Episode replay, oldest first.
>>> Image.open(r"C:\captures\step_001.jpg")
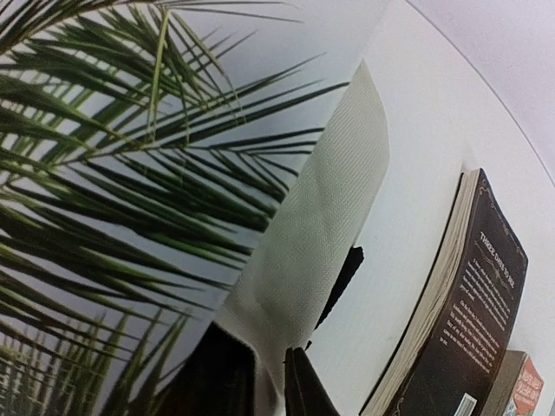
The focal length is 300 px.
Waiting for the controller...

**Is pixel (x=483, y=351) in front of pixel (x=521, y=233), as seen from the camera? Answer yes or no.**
yes

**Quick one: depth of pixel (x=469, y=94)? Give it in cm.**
26.1

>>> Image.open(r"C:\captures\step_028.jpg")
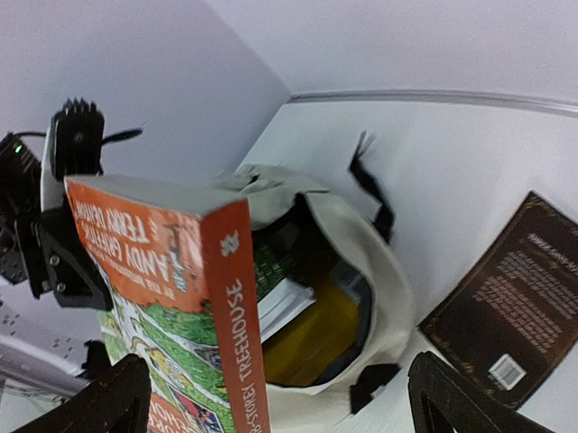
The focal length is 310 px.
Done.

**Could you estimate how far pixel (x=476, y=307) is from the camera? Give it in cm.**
27.4

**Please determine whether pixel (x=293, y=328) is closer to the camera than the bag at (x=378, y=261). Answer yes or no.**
no

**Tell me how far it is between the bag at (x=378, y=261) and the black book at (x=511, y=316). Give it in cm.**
15.7

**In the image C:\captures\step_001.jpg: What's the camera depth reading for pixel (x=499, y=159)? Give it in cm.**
26.0

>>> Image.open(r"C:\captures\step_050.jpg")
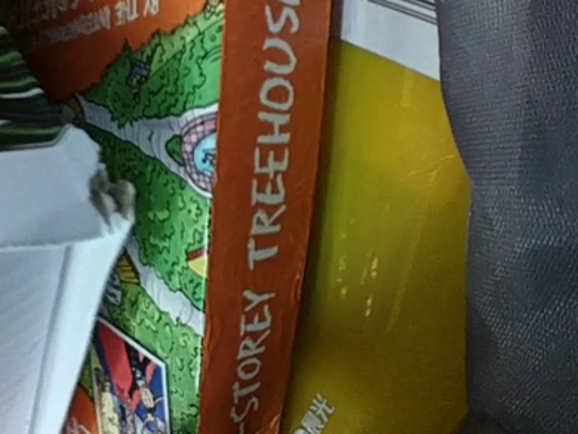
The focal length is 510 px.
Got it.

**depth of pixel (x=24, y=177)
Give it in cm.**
6.8

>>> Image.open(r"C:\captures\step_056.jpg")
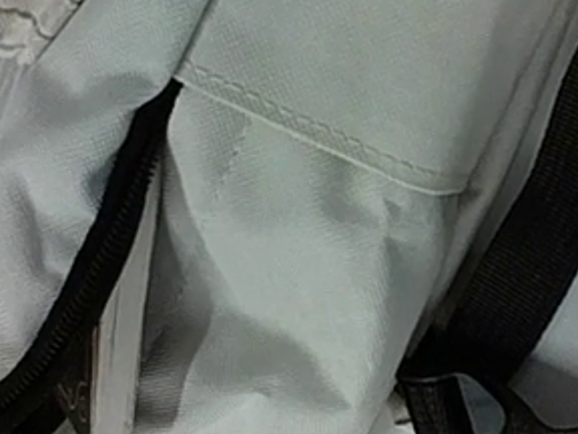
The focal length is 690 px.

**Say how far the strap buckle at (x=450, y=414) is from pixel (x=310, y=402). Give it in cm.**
4.4

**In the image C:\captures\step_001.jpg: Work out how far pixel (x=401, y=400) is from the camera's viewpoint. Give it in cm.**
14.4

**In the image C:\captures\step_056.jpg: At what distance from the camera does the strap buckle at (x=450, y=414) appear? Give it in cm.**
19.3

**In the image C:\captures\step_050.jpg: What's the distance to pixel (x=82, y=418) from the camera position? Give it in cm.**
11.5

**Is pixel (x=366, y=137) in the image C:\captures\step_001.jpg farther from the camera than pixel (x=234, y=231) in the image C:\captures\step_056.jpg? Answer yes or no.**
yes

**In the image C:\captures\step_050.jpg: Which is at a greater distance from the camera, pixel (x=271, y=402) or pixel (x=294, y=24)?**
pixel (x=271, y=402)

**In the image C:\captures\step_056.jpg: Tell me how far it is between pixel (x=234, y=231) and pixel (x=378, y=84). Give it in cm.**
4.6

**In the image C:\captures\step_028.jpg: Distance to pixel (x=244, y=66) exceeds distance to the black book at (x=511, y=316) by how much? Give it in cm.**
48.4

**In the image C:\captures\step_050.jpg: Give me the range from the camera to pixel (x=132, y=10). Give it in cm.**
7.6

